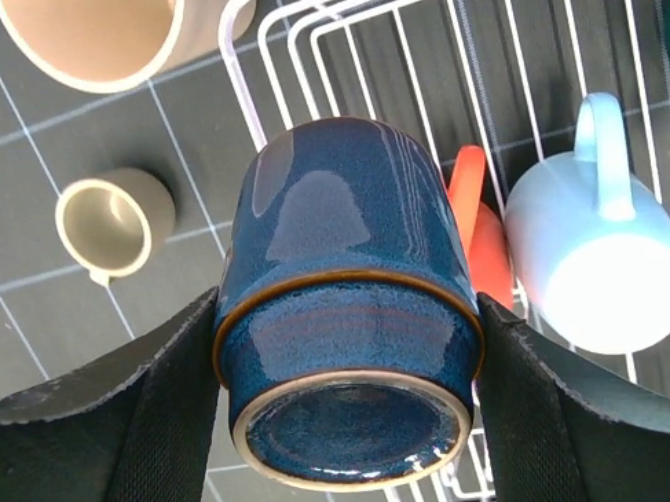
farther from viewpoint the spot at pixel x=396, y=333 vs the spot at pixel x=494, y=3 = The spot at pixel x=494, y=3
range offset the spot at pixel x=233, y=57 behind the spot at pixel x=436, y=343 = 126 mm
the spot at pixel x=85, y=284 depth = 444 mm
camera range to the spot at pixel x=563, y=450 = 77 mm
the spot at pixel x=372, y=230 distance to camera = 117 mm
